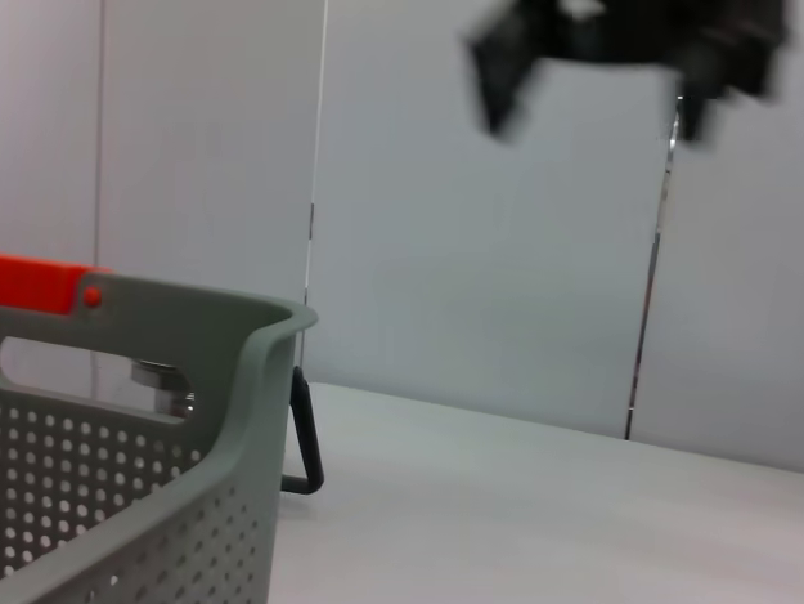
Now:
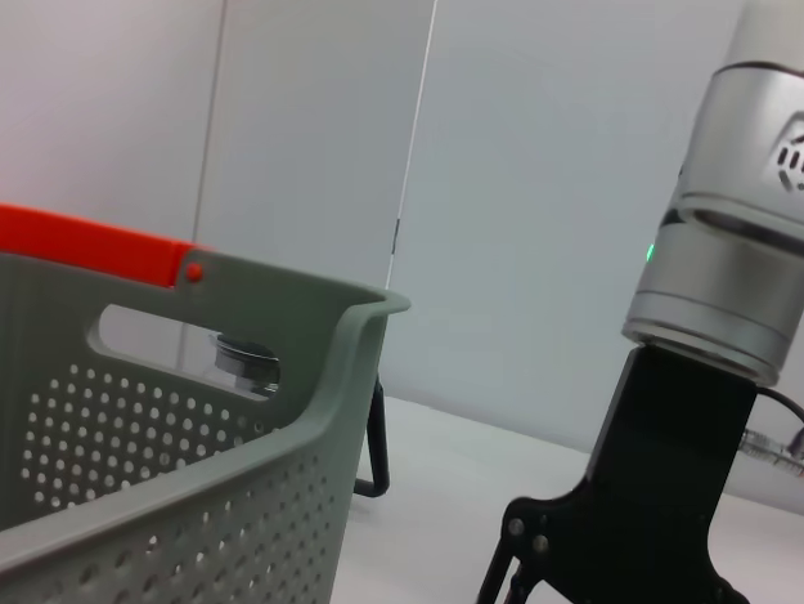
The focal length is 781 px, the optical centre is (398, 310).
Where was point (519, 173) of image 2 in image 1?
[427, 149]
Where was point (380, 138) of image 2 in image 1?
[284, 122]
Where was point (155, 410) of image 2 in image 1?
[67, 442]
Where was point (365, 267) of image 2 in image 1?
[283, 255]
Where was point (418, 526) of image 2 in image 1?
[356, 516]
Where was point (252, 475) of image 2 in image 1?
[161, 526]
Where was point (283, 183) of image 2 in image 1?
[189, 176]
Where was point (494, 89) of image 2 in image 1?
[395, 65]
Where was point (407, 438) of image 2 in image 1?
[339, 425]
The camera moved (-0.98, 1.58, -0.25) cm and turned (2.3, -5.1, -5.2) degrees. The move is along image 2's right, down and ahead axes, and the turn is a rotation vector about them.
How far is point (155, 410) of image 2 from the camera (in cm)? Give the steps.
In image 1: (67, 442)
Lens distortion: small
Without the rotation = (67, 442) rotated by (-2.3, 5.1, 5.2) degrees = (133, 443)
Shift in y = 443 - 410 = 33 px
Pixels from centre = 443 - 310 = 133 px
Depth = (focal length * move down - pixels from centre * move ahead) / shift = (781 * 1.58 - 133 * (-0.25)) / 33 = (1233.98 - (-33.25)) / 33 = 1267.23 / 33 = 38.4 cm
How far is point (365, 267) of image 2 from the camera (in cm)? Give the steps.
In image 1: (283, 255)
Lens distortion: small
Without the rotation = (283, 255) rotated by (-2.3, 5.1, 5.2) degrees = (357, 280)
Shift in y = 280 - 267 = 13 px
Pixels from centre = 280 - 310 = -30 px
Depth = (focal length * move down - pixels from centre * move ahead) / shift = (781 * 1.58 - (-30) * (-0.25)) / 13 = (1233.98 - 7.5) / 13 = 1226.48 / 13 = 94.3 cm
